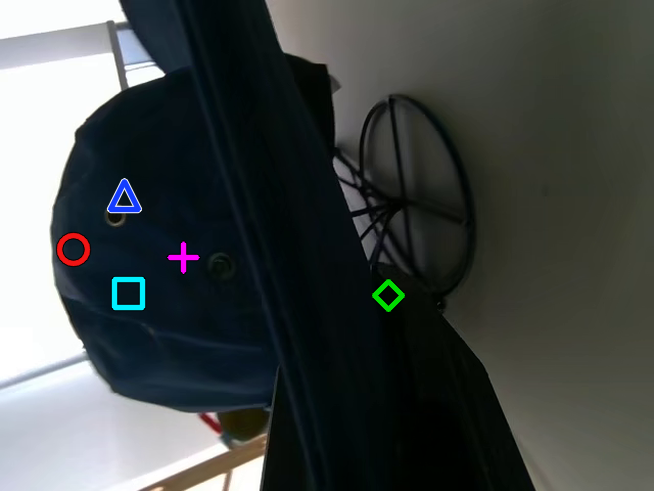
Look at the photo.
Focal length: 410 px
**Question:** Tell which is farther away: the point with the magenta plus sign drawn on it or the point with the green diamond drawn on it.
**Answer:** The point with the magenta plus sign drawn on it

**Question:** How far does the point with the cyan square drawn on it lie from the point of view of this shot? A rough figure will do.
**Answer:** 135mm

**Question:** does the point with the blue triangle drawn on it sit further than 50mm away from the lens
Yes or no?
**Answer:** Yes

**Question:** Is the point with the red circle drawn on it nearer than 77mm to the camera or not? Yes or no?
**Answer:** No

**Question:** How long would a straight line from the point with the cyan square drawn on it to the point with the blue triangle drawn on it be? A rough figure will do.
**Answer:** 33mm

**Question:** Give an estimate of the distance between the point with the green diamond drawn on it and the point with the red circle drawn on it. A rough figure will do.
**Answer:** 112mm

